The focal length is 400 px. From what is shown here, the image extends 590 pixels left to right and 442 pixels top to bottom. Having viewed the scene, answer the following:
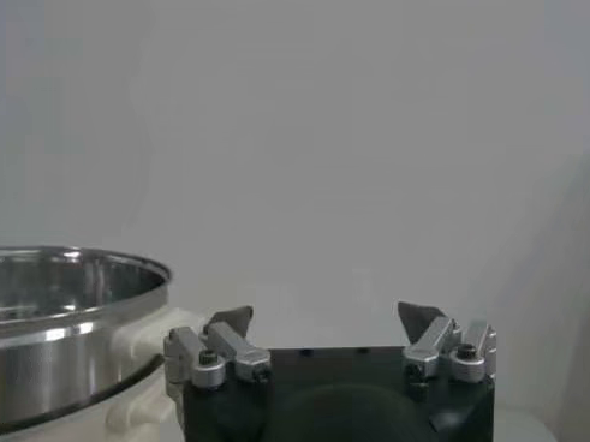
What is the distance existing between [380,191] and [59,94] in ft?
1.829

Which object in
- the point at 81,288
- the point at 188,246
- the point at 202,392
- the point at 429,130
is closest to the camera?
the point at 202,392

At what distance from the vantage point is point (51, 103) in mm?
688

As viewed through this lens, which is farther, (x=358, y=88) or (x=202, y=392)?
(x=358, y=88)

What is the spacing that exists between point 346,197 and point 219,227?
0.216 metres

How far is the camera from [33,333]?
0.274m

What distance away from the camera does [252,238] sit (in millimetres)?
656

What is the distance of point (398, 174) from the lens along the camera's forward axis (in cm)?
60.2

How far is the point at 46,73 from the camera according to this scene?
68.3 cm

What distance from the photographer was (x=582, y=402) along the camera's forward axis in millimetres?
590

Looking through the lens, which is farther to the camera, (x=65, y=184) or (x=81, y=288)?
(x=65, y=184)

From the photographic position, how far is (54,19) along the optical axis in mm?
669

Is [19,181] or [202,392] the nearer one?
[202,392]

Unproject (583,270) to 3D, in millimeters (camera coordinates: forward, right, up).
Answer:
(571, 437, -75)

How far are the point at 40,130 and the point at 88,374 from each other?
0.552 metres

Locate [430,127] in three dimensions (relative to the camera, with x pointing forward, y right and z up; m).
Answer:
(0.584, 0.204, 0.139)

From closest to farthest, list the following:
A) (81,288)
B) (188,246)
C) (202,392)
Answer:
(202,392) → (81,288) → (188,246)

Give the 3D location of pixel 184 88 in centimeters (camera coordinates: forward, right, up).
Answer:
(64.8, -17.6, 21.3)

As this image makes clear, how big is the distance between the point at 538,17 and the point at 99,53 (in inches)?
26.62

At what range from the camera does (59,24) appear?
66.8cm

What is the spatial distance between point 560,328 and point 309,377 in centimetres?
60.8

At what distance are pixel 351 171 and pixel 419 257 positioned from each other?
0.567 feet

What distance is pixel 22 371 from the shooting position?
0.271 metres
